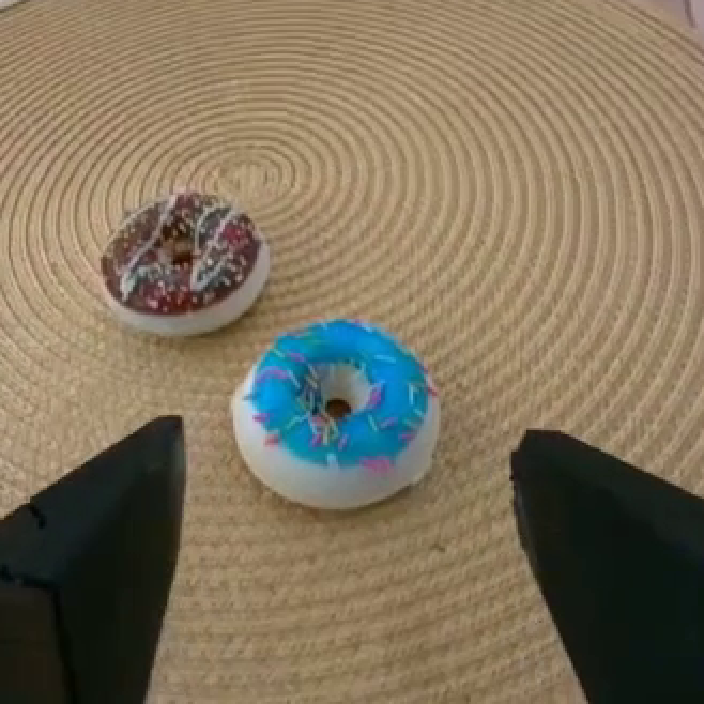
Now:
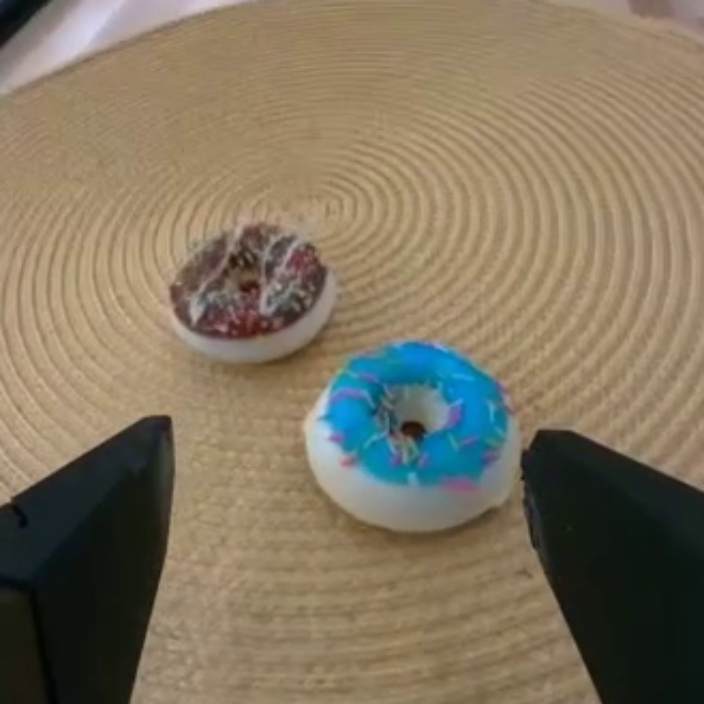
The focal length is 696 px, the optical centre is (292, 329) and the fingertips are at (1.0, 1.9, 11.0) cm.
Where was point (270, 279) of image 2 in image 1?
[203, 252]
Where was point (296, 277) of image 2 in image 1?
[228, 251]
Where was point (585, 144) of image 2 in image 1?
[524, 113]
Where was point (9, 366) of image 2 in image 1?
out of view
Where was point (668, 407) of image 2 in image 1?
[583, 385]
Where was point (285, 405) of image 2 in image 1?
[215, 379]
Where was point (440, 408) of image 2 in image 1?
[362, 389]
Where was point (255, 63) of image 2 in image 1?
[196, 12]
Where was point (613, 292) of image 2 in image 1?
[540, 268]
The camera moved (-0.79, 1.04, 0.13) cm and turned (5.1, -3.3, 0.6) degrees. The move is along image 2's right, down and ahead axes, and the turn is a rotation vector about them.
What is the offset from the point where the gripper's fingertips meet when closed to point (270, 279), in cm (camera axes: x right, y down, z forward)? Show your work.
In image 1: (203, 252)
Lens distortion: small
Corrected for the turn = (203, 252) rotated by (-5.1, 3.3, -0.6) degrees = (243, 315)
Shift in y = 315 - 279 = 36 px
Pixels from centre = 315 - 329 = -14 px
Depth = (focal length * move down - pixels from centre * move ahead) / shift = (696 * 1.04 - (-14) * 0.13) / 36 = (723.84 - (-1.82)) / 36 = 725.66 / 36 = 20.2 cm
Right of the camera = (x - centre x) * depth / focal length = (270 - 292) * 20.2 / 696 = -0.6 cm
Down from the camera = (y - centre y) * depth / focal length = (279 - 329) * 20.2 / 696 = -1.5 cm
Offset = (right, down, depth) - fingertips = (-0.6, -1.5, 20.2) - (1.0, 1.9, 11.0) = (-1.6, -3.4, 9.2) cm
Between the fingers? no
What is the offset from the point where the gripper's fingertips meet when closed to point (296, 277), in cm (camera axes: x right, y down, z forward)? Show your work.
In image 1: (228, 251)
Lens distortion: small
Corrected for the turn = (228, 251) rotated by (-5.1, 3.3, -0.6) degrees = (268, 314)
Shift in y = 314 - 277 = 37 px
Pixels from centre = 314 - 329 = -15 px
Depth = (focal length * move down - pixels from centre * move ahead) / shift = (696 * 1.04 - (-15) * 0.13) / 37 = (723.84 - (-1.95)) / 37 = 725.79 / 37 = 19.6 cm
Right of the camera = (x - centre x) * depth / focal length = (296 - 292) * 19.6 / 696 = 0.1 cm
Down from the camera = (y - centre y) * depth / focal length = (277 - 329) * 19.6 / 696 = -1.5 cm
Offset = (right, down, depth) - fingertips = (0.1, -1.5, 19.6) - (1.0, 1.9, 11.0) = (-0.9, -3.4, 8.6) cm
Between the fingers? no
